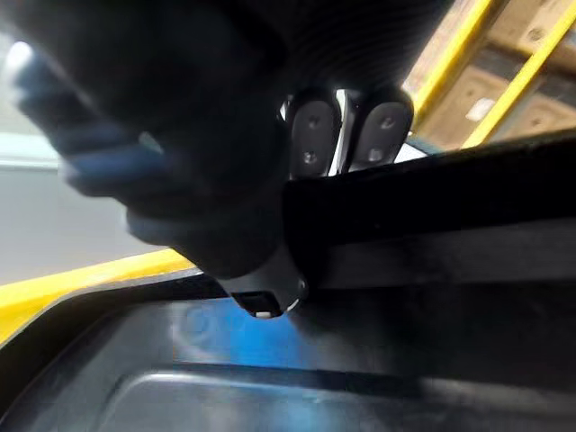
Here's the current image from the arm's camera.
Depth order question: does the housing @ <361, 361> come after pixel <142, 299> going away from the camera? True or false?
False
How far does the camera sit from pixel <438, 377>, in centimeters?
Roughly 9.8 cm from the viewpoint.
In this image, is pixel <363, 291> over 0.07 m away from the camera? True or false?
True
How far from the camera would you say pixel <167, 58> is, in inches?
Depth: 1.6 in.
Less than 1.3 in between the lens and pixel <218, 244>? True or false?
False
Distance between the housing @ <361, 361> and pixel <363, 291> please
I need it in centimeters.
It's about 3.1 cm.
